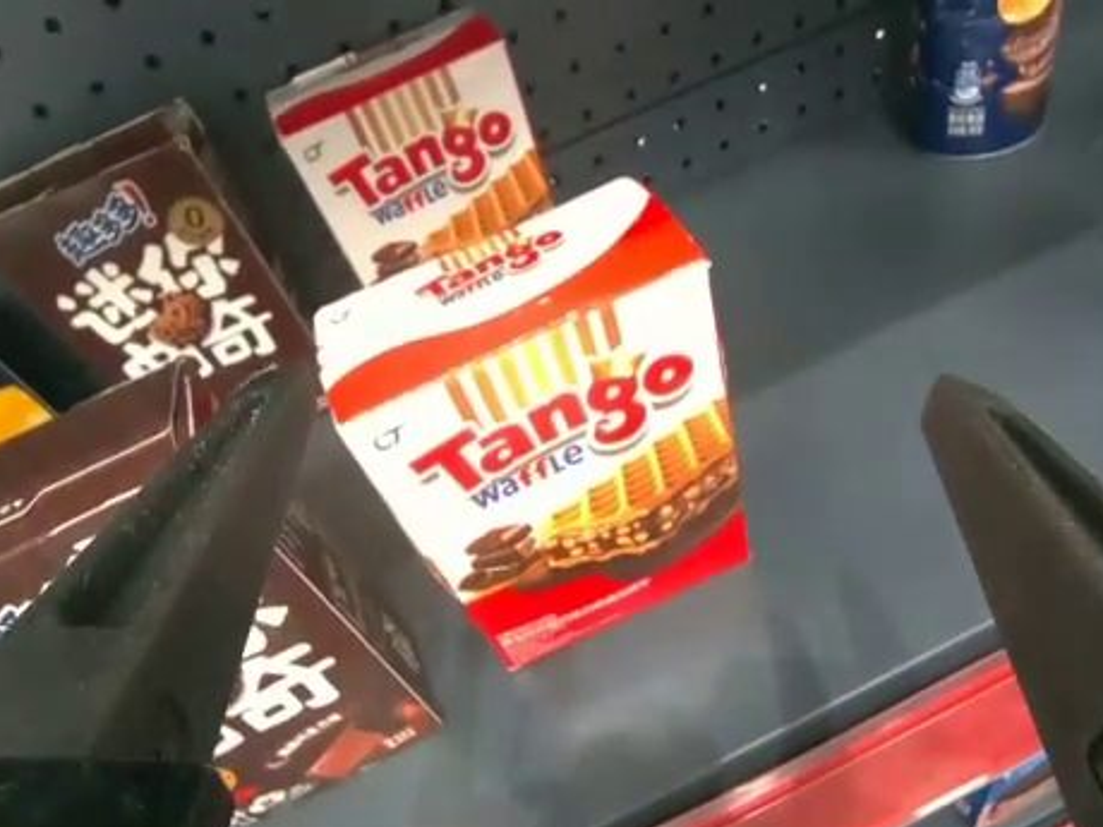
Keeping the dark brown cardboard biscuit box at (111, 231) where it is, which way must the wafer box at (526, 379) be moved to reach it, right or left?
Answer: left
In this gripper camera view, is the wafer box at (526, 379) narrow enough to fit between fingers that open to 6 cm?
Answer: nope
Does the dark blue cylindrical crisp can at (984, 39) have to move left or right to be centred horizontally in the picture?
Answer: left
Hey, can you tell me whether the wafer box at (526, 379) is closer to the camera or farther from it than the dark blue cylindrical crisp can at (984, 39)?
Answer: closer
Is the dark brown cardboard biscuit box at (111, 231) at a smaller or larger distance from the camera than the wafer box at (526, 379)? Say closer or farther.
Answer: farther
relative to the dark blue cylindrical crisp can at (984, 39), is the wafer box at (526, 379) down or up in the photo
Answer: down
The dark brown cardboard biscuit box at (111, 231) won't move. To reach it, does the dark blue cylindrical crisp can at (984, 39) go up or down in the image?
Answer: down
